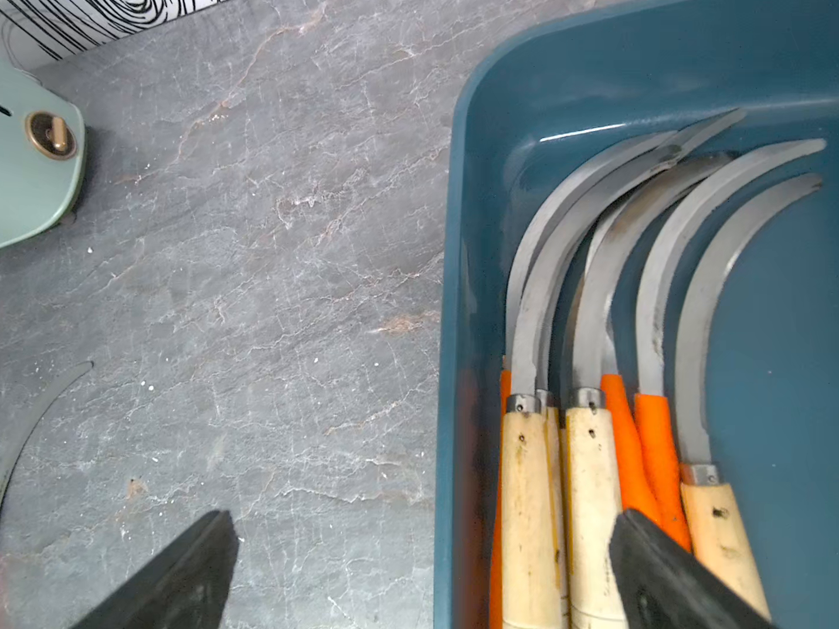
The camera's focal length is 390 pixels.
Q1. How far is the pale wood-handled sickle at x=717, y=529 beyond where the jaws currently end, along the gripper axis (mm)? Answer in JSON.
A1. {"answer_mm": 53}

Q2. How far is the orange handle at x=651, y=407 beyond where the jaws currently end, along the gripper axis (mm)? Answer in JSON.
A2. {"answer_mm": 94}

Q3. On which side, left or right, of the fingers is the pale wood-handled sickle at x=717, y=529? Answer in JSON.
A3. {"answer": "right"}

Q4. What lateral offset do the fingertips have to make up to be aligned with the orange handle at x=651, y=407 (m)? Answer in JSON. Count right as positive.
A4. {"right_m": 0.112}

